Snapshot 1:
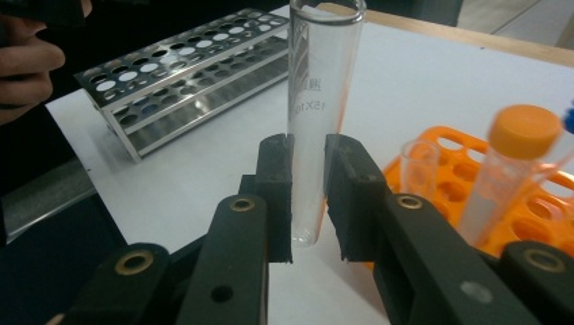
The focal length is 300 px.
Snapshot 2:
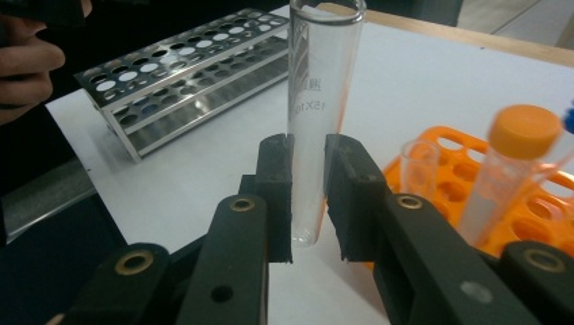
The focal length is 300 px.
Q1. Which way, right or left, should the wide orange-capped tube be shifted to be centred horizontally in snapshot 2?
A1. left

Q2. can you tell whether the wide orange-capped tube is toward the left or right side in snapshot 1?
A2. right

